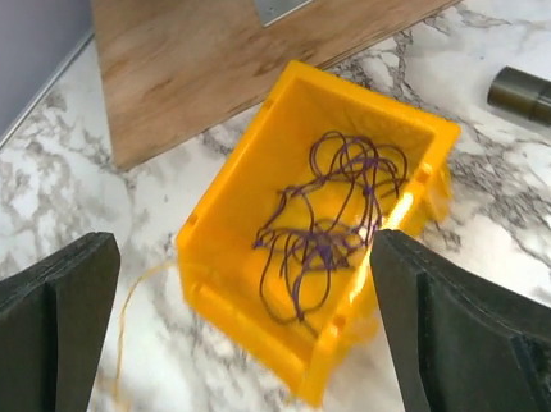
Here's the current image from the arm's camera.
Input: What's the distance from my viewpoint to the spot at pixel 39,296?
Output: 97 millimeters
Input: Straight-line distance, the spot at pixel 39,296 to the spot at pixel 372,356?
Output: 267 millimeters
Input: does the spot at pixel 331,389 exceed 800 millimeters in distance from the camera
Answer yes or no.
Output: no
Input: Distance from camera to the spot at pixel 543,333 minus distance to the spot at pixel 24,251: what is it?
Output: -403 millimeters
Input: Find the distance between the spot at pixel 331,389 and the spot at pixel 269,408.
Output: 45 millimeters
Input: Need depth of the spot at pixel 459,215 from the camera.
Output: 332 millimeters
